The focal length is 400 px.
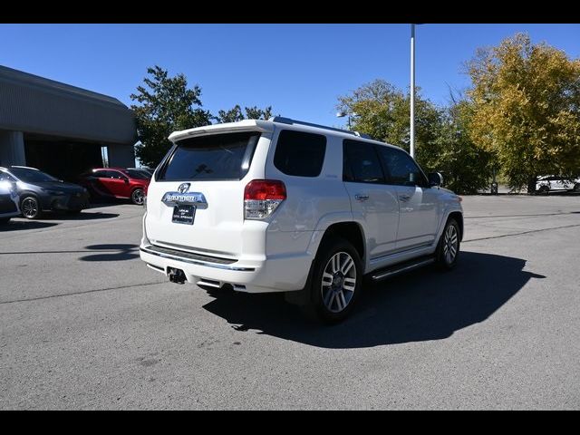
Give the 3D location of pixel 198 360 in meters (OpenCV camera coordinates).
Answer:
(-0.74, 1.15, 3.26)

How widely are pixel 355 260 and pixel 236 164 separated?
1.60 m

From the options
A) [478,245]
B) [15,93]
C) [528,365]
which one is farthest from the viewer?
[15,93]

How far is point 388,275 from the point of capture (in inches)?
180

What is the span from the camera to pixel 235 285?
344 cm

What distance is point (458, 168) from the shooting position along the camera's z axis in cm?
2875

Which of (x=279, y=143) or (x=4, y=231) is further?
(x=4, y=231)

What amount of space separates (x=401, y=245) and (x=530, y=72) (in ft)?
84.3

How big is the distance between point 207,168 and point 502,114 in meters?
25.8

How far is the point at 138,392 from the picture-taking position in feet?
9.05

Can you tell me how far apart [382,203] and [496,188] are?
3027 cm

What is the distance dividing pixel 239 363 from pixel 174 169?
6.90ft

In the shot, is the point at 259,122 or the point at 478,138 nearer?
the point at 259,122

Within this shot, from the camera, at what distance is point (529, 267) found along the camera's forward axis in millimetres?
6629

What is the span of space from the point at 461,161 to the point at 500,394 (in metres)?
28.3

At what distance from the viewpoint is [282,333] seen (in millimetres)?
3832

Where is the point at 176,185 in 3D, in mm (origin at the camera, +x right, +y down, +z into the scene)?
(-1134, -321, 4023)

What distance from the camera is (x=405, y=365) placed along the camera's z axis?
10.5 ft

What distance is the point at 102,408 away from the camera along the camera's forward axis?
2584mm

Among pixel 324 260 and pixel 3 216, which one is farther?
pixel 3 216

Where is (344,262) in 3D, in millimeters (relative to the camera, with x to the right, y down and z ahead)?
(560, 458, 4125)

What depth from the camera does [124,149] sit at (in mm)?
30203

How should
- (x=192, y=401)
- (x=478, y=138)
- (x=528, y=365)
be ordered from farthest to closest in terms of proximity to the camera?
(x=478, y=138) > (x=528, y=365) > (x=192, y=401)
